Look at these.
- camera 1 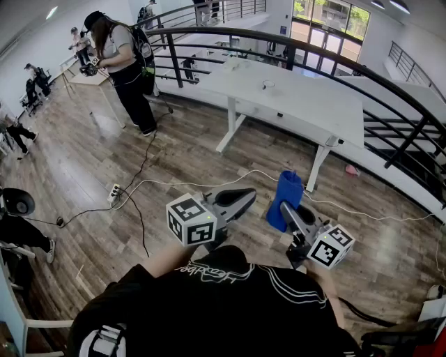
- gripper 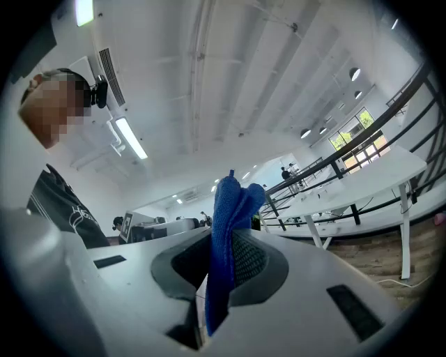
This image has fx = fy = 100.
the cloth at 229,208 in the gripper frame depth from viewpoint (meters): 0.10
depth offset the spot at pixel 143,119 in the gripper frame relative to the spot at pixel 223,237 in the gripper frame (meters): 1.93
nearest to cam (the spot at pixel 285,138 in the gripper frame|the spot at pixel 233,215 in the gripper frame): spot at pixel 233,215 in the gripper frame
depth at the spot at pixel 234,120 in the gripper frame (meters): 3.65
